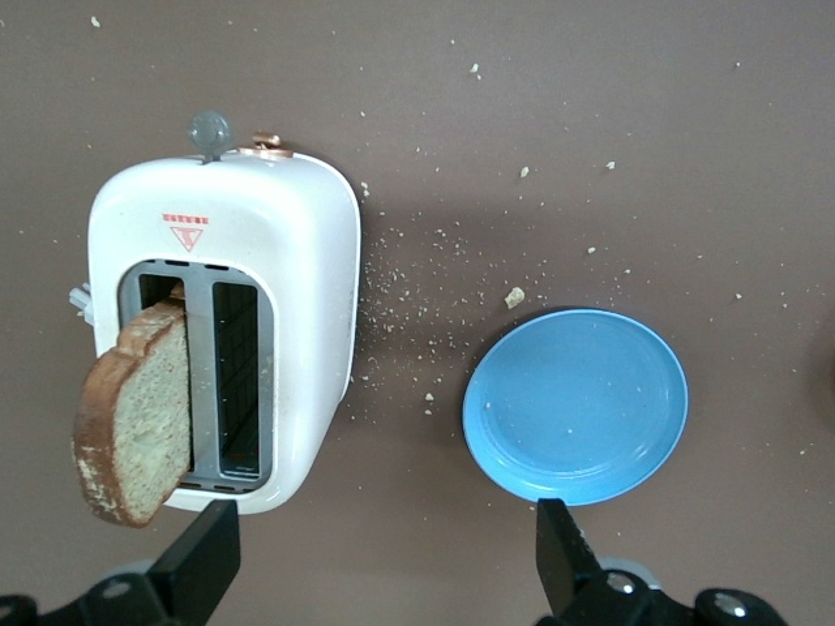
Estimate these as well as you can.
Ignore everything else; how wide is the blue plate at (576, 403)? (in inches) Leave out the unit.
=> 7.8
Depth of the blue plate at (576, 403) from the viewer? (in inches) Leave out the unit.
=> 18.4
